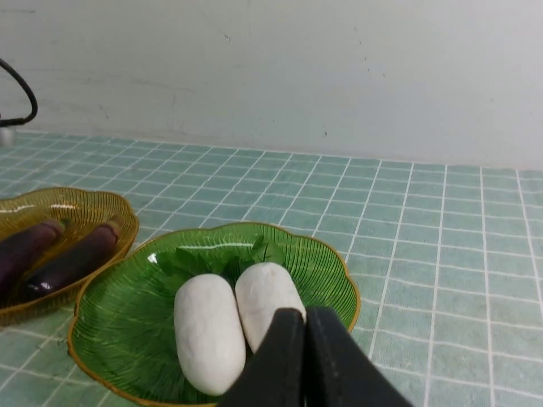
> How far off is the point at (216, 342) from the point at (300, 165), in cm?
~43.7 cm
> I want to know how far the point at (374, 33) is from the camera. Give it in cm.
It's about 71.7 cm away.
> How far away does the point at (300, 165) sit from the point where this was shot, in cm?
Depth: 78.9 cm.
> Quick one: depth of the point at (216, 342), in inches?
Roughly 15.5 in from the viewpoint.
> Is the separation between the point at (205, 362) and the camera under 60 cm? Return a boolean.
True
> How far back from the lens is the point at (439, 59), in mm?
The depth is 703 mm.
